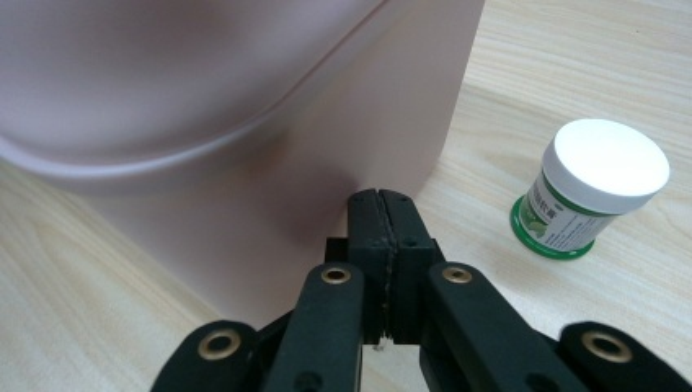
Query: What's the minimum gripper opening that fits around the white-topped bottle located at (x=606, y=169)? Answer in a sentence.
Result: Edge to edge, the white-topped bottle located at (x=606, y=169) spans 3.5 centimeters.
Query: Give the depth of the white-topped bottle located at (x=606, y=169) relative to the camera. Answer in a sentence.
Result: The camera sees the white-topped bottle located at (x=606, y=169) at a depth of 13.2 centimeters.
